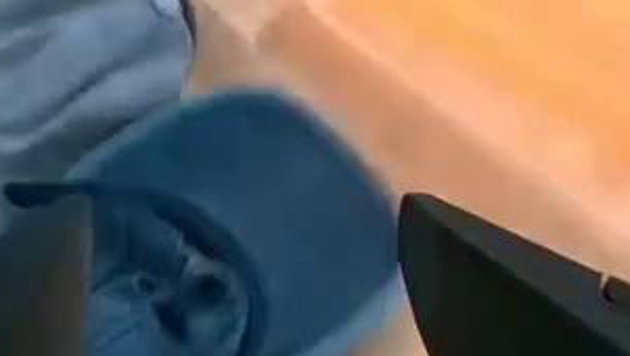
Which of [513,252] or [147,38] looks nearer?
[513,252]

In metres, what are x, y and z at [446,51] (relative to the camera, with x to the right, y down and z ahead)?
(0.067, -0.067, 0.366)

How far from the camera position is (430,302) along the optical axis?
0.331ft

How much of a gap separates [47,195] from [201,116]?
9.0cm

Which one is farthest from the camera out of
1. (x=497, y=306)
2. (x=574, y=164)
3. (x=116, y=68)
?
(x=116, y=68)

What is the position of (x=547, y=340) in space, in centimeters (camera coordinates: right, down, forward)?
(2.3, 1.6, 7.7)

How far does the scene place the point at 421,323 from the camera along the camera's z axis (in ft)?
0.342

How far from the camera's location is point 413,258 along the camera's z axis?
10.6 cm

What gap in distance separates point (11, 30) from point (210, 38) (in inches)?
4.97

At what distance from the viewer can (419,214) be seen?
104 mm

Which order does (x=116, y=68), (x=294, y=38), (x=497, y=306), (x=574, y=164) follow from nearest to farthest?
(x=497, y=306)
(x=574, y=164)
(x=116, y=68)
(x=294, y=38)

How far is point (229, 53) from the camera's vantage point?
1.377ft

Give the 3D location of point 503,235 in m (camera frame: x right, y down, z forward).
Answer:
(0.024, 0.007, 0.096)

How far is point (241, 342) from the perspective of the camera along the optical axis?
12.72 inches

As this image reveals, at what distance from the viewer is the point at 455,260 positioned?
9.3cm

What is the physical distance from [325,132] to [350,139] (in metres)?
0.026

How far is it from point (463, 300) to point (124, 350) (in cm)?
26.8

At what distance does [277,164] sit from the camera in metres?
0.347

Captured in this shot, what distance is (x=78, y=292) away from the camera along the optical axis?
9.4cm

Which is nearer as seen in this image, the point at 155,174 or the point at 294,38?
the point at 155,174

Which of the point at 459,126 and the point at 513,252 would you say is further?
the point at 459,126

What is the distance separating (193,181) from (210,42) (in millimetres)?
120

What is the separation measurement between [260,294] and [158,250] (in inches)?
2.37
